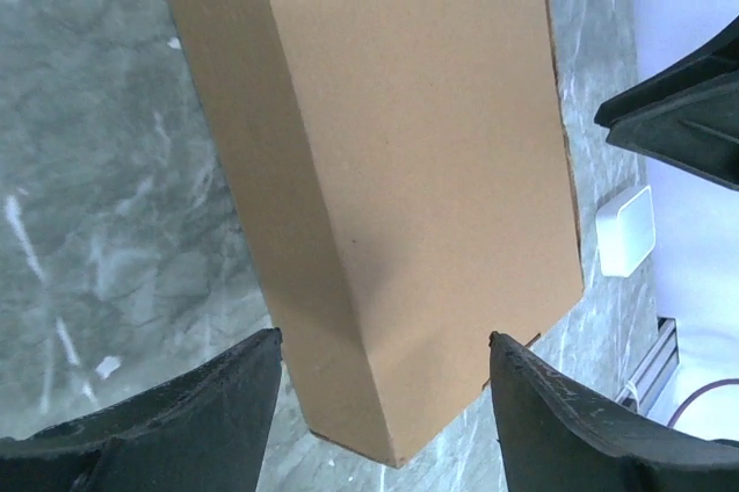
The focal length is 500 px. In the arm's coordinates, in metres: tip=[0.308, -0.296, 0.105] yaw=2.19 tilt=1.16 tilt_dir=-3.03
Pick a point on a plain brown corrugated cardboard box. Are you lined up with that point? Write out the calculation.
Plain brown corrugated cardboard box: at (379, 101)
Where the gripper would land if lowered straight down: (230, 327)
Gap right in the image ≈ 0.019 m
Gap up in the image ≈ 0.083 m
Image right, in the arm's axes = (cos(yaw), sin(yaw)) = (cos(2.19), sin(2.19)) = (-0.580, 0.814)
Image up, in the arm's axes = (-sin(yaw), cos(yaw)) = (-0.814, -0.580)
Move = gap right × image right + gap up × image up = 0.019 × (-0.580, 0.814) + 0.083 × (-0.814, -0.580) = (-0.079, -0.033) m
Goal = tip + move = (0.308, -0.296) + (-0.079, -0.033) = (0.229, -0.329) m
Distance to move = √((-0.079)² + (-0.033)²) = 0.086 m
Lined up (within 0.02 m)? 0.086 ≥ 0.02, so no
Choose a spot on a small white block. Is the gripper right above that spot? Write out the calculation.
Small white block: at (625, 223)
Where the gripper would land if lowered straight down: (230, 327)
Gap right in the image ≈ 0.394 m
Gap up in the image ≈ 0.090 m
Image right, in the arm's axes = (cos(yaw), sin(yaw)) = (cos(2.19), sin(2.19)) = (-0.580, 0.814)
Image up, in the arm's axes = (-sin(yaw), cos(yaw)) = (-0.814, -0.580)
Move = gap right × image right + gap up × image up = 0.394 × (-0.580, 0.814) + 0.090 × (-0.814, -0.580) = (-0.302, 0.269) m
Goal = tip + move = (0.308, -0.296) + (-0.302, 0.269) = (0.006, -0.027) m
Distance to move = √((-0.302)² + 0.269²) = 0.404 m
Lined up (within 0.02 m)? 0.404 ≥ 0.02, so no
